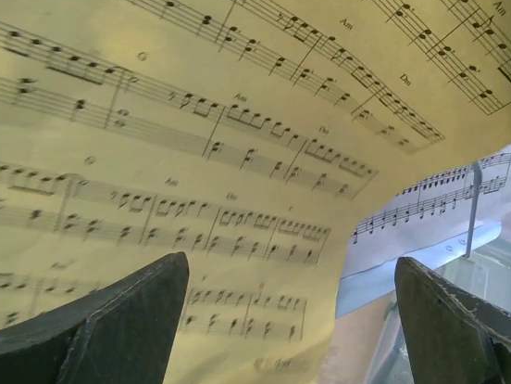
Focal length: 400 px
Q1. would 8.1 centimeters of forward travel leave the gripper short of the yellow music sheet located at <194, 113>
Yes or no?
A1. No.

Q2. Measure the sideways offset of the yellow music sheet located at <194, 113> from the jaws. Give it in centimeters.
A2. 3.6 left

